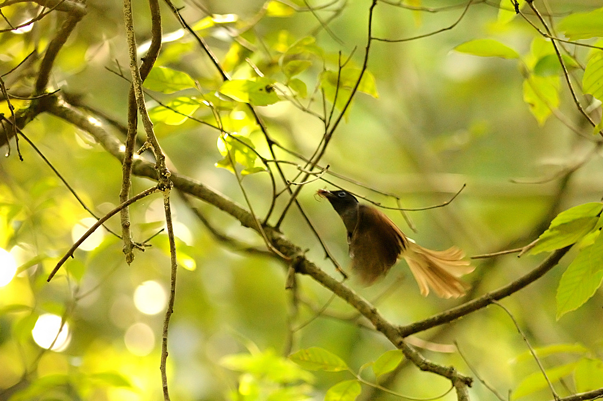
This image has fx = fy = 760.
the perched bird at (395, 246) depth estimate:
29 inches
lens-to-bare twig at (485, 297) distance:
27 inches
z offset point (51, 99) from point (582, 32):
7 inches
